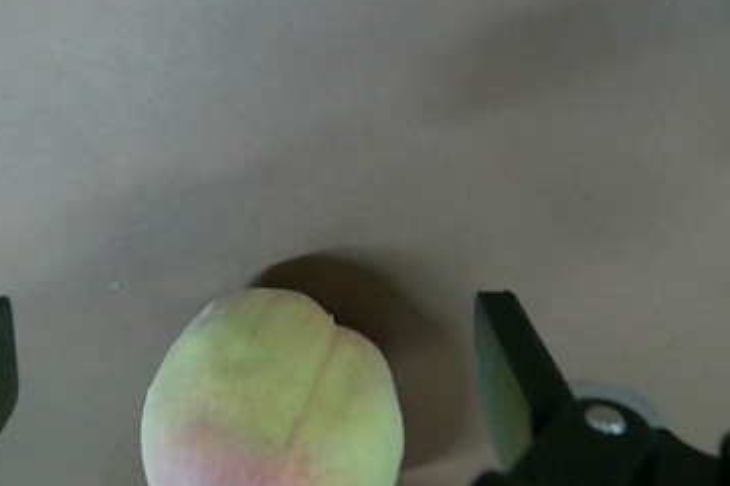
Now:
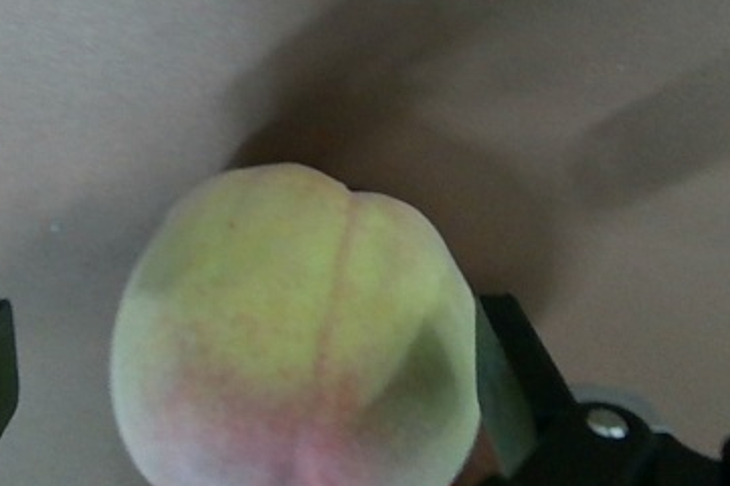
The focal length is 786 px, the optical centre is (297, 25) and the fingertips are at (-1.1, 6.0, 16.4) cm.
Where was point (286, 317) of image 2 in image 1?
[276, 405]
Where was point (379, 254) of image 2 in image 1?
[345, 377]
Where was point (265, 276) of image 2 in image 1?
[268, 373]
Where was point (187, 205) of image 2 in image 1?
[226, 306]
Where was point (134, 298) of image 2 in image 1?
[176, 362]
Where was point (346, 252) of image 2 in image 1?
[325, 370]
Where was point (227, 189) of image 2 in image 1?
[255, 303]
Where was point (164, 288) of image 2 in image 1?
[200, 362]
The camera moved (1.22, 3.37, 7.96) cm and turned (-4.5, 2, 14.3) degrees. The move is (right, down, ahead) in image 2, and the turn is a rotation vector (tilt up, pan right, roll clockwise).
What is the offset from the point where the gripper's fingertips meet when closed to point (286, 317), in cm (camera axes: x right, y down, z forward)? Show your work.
Match in image 1: (276, 405)
Lens distortion: small
Without the rotation = (276, 405) rotated by (4.5, -2, -14.3) degrees = (334, 329)
Disparity in x = 334 - 286 = 48 px
Pixels from centre = 334 - 297 = 37 px
Depth = (focal length * move right - pixels from centre * move ahead) / disparity = (786 * 1.22 - 37 * 7.96) / 48 = (958.92 - 294.52) / 48 = 664.4 / 48 = 13.8 cm
Right of the camera = (x - centre x) * depth / focal length = (286 - 297) * 13.8 / 786 = -0.2 cm
Down from the camera = (y - centre y) * depth / focal length = (317 - 25) * 13.8 / 786 = 5.1 cm
Offset = (right, down, depth) - fingertips = (-0.2, 5.1, 13.8) - (-1.1, 6.0, 16.4) = (0.9, -0.9, -2.6) cm
Would closing now pinch that exact spot? maybe
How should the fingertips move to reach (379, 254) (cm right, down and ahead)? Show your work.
Match in image 1: (345, 377)
Lens distortion: small, but the parallax is too slight for a reliable depth
Depth: about 15.2 cm
Right of the camera = (x - centre x) * depth / focal length = (379 - 297) * 15.2 / 786 = 1.6 cm
Down from the camera = (y - centre y) * depth / focal length = (254 - 25) * 15.2 / 786 = 4.4 cm
Offset = (right, down, depth) - fingertips = (1.6, 4.4, 15.2) - (-1.1, 6.0, 16.4) = (2.7, -1.6, -1.2) cm
Would closing now pinch that exact spot? maybe
